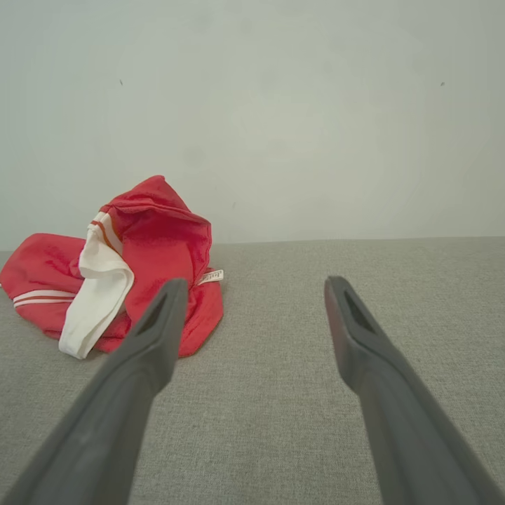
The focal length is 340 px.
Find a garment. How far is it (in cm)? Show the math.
Position in the image: (149, 246)
Edges: (40, 330), (210, 246)
Size in pixels = √((210 - 40)² + (330 - 246)²) = 190 px
Real size ≈ 16.7 cm
Distance = focal length × real size / size in pixels = 340 × 16.7 / 190 = 29.9 cm
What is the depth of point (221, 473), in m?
0.193
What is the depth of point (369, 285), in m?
0.348
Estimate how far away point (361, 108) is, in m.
0.583
